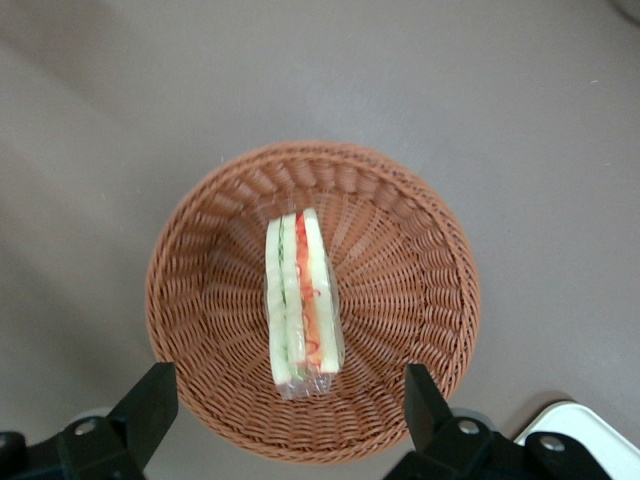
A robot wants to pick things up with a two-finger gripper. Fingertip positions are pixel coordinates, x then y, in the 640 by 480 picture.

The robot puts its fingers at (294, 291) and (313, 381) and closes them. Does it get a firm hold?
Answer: No

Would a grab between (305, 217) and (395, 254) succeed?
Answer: No

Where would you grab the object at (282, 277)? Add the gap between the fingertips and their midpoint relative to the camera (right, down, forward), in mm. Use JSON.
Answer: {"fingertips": [[255, 331], [350, 311]], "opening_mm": 74, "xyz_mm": [-15, 58, 293]}

